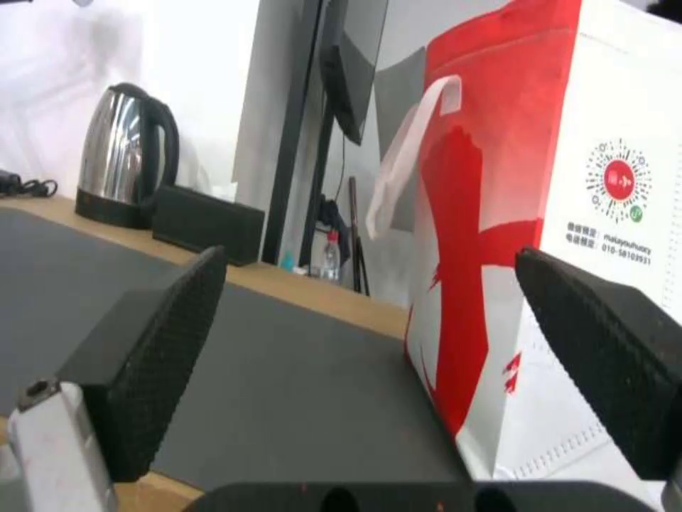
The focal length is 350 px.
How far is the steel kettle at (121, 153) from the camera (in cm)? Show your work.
Physical size ≈ 20.2 cm
Endpoints: (84, 146), (177, 165)
Size in the image = √((177 − 84)² + (165 − 146)²) = 95 px
Distance = focal length × physical size ÷ size in the image = 350 × 20.2 ÷ 95 = 74.4 cm
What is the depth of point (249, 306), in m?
0.555
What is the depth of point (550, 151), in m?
0.274
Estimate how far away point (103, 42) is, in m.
0.881
